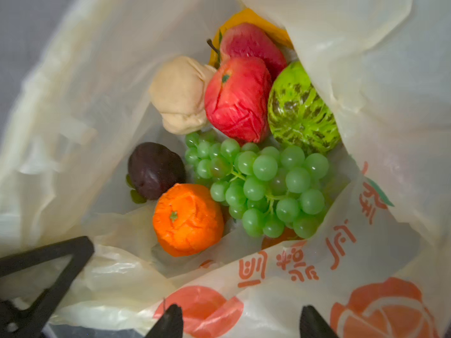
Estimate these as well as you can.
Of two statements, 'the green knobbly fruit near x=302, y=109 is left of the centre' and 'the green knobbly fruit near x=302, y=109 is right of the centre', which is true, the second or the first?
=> The second
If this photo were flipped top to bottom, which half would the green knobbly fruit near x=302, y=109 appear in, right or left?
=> Right
